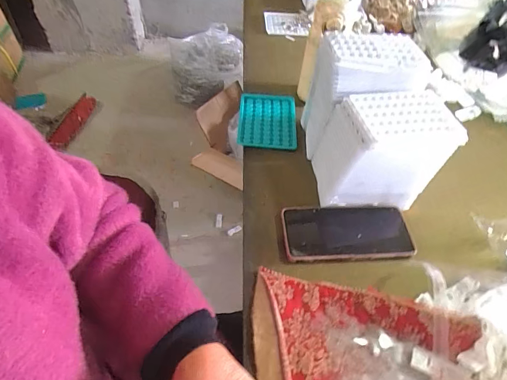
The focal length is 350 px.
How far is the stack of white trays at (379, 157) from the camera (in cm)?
46.5
